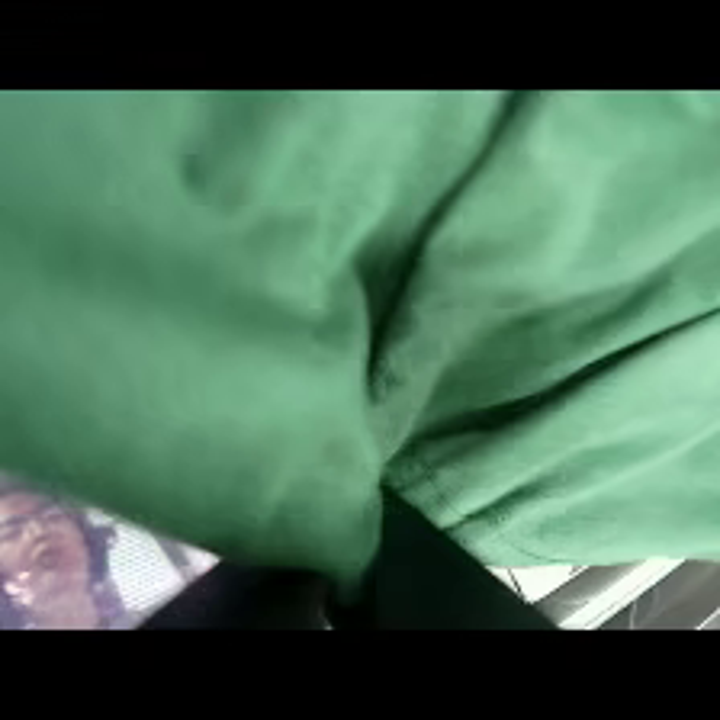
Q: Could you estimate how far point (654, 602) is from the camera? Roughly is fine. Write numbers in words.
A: Four hundred eighty-seven millimetres
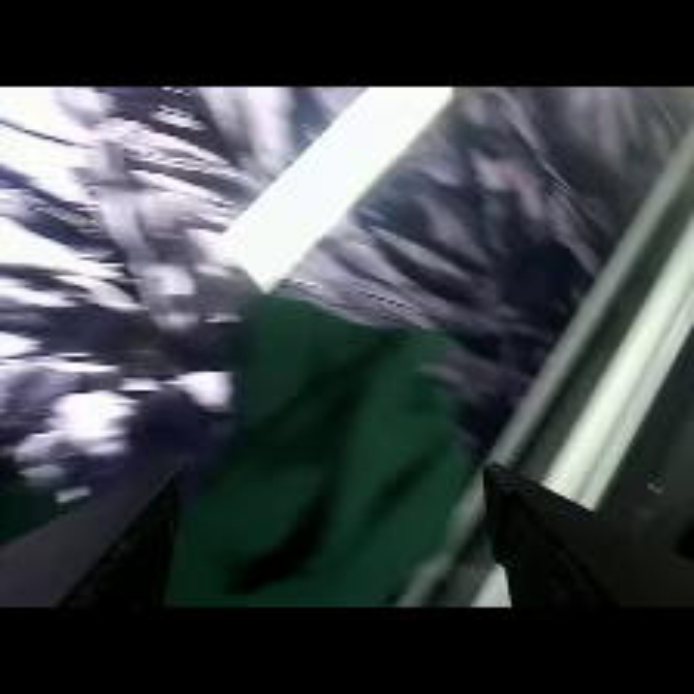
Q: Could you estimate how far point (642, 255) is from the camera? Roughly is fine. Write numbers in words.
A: Five hundred forty-one millimetres
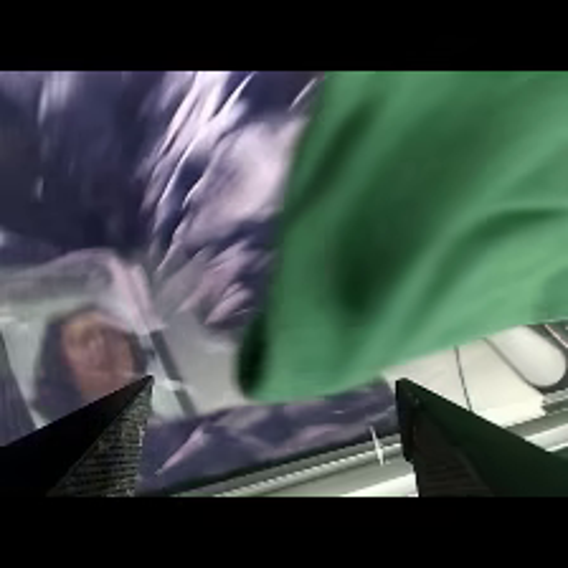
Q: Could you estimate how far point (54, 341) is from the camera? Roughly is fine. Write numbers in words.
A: One hundred ninety-eight millimetres
